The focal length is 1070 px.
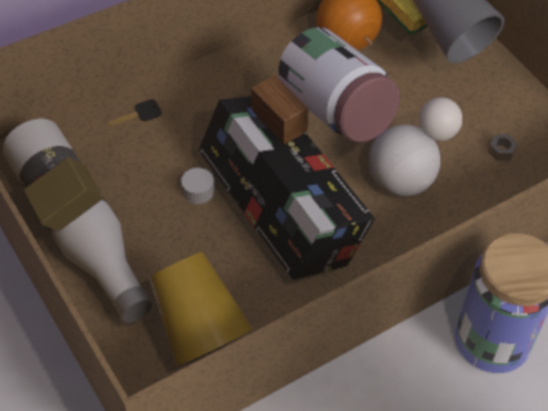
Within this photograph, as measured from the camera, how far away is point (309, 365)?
965 millimetres

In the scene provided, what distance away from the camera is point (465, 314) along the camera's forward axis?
0.950 meters

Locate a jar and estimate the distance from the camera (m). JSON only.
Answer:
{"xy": [507, 302], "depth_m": 0.886}

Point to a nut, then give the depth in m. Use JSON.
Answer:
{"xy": [500, 152], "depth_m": 1.119}

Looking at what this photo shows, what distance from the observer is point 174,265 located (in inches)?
36.64

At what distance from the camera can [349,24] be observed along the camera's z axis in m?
1.165

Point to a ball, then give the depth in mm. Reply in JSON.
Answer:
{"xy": [404, 161], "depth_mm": 1044}

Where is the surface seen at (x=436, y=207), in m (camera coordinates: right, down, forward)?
(0.167, 0.002, 1.091)

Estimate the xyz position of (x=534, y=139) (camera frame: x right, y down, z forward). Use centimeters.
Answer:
(28.2, -7.2, 114.9)

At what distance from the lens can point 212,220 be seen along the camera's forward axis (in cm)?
107.4

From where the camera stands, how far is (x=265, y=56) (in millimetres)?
1212

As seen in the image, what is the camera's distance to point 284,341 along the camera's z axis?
0.900 m

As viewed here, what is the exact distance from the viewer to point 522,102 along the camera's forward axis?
1.180 m

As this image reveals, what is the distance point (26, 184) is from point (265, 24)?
0.347 metres
